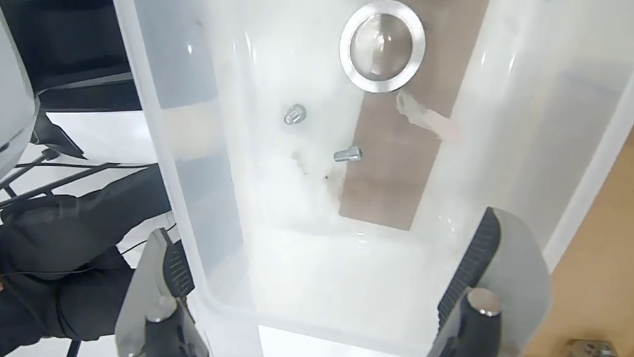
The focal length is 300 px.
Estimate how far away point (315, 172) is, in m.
0.24
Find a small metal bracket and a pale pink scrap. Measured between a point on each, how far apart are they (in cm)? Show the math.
Small metal bracket: pixel (590, 354), depth ≈ 26.7 cm
Pale pink scrap: pixel (426, 118), depth ≈ 20.5 cm
Gap across the image ≈ 26.9 cm
Depth gap = 26.7 - 20.5 = 6.2 cm
Straight-line distance = √(gap across the image² + depth gap²) = √(26.9² + 6.2²) = 27.6 cm
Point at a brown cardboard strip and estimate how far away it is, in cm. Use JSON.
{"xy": [401, 158], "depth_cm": 22.3}
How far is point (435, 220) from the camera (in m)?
0.25
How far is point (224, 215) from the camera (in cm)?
28.2
